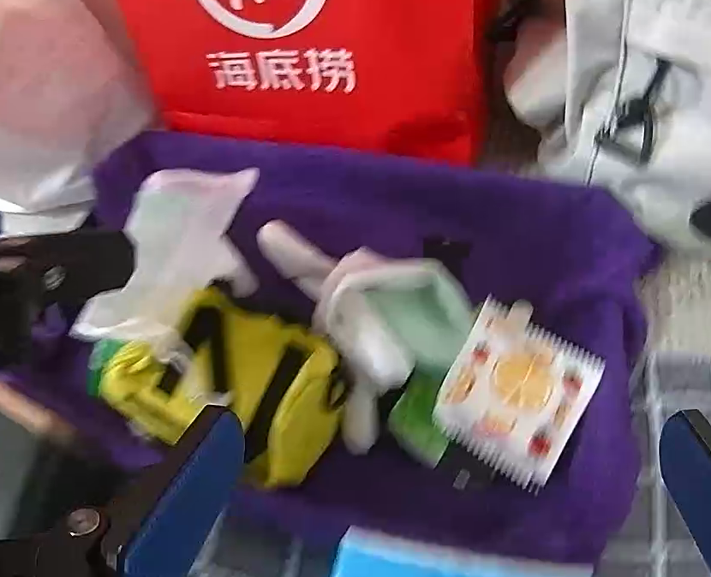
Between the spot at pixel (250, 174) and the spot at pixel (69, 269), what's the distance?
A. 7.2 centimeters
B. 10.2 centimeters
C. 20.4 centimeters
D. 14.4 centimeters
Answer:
D.
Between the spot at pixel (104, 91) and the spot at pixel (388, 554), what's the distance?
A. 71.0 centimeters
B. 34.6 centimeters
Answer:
B.
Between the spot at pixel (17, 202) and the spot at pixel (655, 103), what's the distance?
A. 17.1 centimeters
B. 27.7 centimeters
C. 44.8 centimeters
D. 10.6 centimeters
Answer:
C.
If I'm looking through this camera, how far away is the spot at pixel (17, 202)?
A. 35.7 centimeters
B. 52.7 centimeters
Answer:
A.
